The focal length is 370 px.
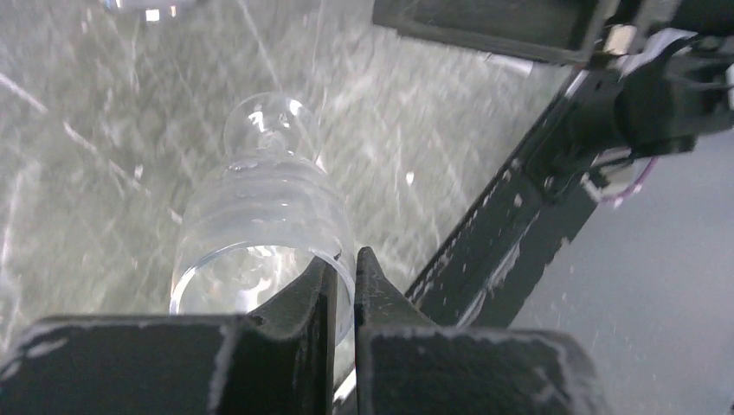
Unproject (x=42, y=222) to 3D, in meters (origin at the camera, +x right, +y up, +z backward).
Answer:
(-0.248, -0.010, -0.284)

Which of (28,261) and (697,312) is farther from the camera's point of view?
(697,312)

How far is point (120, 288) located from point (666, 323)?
62.6cm

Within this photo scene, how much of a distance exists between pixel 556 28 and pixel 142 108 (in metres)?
0.309

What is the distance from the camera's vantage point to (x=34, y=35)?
0.933ft

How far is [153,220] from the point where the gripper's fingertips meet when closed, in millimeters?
232

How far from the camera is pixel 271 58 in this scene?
0.340 metres

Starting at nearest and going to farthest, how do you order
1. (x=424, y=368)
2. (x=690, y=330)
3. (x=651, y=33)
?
(x=424, y=368) → (x=651, y=33) → (x=690, y=330)

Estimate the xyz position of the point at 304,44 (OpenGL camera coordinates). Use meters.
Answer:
(-0.058, 0.155, -0.349)

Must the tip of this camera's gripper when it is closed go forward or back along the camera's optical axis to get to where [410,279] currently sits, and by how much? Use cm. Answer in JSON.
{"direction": "forward", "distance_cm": 22.9}

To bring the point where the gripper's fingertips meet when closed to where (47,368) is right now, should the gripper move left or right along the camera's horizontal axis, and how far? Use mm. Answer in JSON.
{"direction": "left", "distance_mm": 21}

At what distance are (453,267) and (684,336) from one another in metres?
0.366

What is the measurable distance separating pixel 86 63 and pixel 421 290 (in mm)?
353

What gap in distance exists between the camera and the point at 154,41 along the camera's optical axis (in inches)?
12.20

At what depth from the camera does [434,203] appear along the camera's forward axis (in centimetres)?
38.8

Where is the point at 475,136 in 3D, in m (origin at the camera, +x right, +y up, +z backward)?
(0.119, 0.080, -0.405)

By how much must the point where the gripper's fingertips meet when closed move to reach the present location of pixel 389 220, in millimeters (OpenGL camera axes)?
(29, 7, -223)

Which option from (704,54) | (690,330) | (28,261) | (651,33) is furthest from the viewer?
(690,330)

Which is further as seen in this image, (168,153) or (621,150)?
(621,150)

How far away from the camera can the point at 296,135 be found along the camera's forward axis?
1.130 feet

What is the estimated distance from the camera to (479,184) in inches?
15.95

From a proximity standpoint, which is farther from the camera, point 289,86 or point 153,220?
point 289,86

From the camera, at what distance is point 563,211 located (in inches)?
17.20

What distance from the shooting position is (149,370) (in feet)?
0.104

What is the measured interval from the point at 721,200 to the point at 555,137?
0.313 meters

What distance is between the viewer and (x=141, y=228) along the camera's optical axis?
0.304 meters
